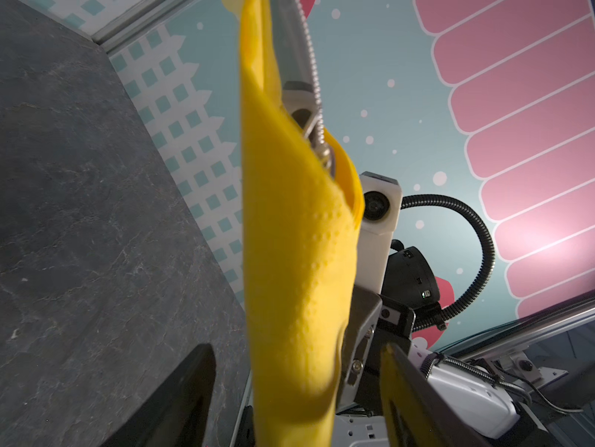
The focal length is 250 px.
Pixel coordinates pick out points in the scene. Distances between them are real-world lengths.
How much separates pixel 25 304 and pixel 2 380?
0.192 ft

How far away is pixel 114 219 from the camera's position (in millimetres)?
363

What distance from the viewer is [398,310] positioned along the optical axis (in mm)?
187

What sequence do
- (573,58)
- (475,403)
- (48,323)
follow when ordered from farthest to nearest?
(573,58) > (475,403) > (48,323)

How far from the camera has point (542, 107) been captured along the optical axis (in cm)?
54.0

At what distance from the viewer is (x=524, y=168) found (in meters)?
0.57

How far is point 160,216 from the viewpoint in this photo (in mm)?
466

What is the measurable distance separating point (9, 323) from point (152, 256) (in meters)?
0.19

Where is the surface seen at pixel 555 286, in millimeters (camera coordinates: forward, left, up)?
(638, -651, -148)

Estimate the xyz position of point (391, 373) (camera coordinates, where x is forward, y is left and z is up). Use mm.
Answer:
(86, -32, -47)

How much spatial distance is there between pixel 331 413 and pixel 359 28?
0.65m

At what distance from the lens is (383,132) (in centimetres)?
56.9

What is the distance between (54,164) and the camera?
311 mm

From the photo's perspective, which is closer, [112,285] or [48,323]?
[48,323]

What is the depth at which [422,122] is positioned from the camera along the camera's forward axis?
561mm

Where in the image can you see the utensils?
(301, 70)

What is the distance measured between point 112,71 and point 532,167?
0.94 meters

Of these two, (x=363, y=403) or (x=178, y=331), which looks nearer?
(x=363, y=403)
